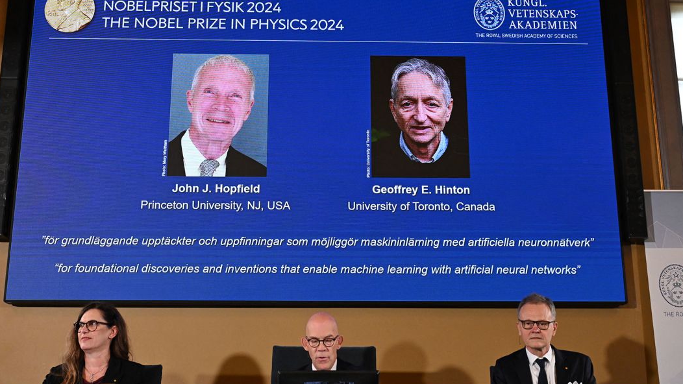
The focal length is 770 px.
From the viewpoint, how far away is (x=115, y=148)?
4.67 metres

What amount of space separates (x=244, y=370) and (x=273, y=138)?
141 centimetres

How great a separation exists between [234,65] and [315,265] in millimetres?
1381

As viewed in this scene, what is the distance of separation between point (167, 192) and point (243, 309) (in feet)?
2.75

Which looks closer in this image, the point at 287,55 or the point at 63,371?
the point at 63,371

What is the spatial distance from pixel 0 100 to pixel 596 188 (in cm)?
371

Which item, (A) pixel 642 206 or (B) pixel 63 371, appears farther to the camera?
(A) pixel 642 206

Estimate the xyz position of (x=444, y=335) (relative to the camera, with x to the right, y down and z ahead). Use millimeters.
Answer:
(618, 864, 4611)

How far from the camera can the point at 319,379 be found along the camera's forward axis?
111 inches

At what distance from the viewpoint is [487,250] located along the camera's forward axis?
15.1ft

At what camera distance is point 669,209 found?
4.77 metres

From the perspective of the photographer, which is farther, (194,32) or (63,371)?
(194,32)

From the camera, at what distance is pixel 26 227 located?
4529mm

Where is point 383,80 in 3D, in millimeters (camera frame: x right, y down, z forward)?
(265, -708, 4865)

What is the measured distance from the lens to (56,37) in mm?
4860

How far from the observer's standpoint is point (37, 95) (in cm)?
474

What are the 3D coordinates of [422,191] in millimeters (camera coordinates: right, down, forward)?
(492, -6, 4681)

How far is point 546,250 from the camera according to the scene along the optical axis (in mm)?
4604

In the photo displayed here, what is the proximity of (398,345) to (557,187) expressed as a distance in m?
1.37

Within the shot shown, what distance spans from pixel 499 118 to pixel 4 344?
10.8ft

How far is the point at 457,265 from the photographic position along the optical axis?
4.58 meters
